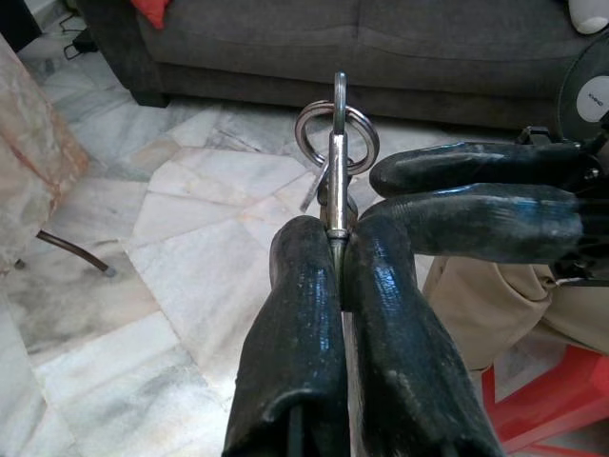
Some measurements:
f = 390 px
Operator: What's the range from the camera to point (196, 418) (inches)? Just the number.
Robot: 34
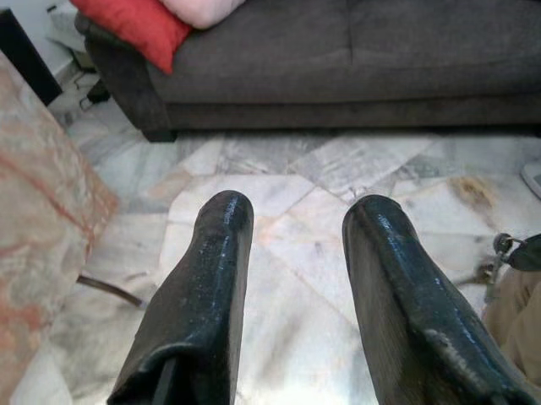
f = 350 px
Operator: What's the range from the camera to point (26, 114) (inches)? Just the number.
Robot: 29
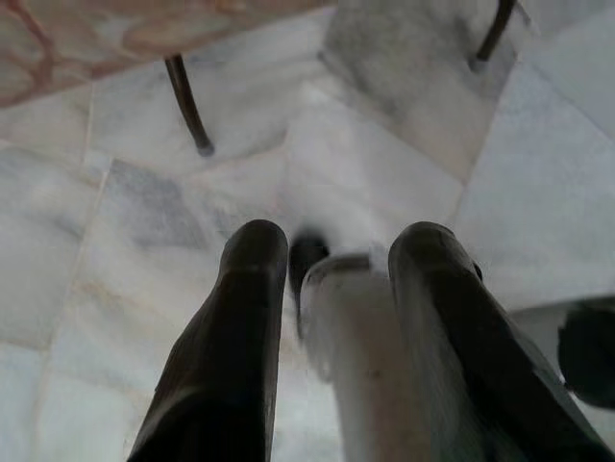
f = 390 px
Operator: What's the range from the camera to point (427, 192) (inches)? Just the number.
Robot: 26
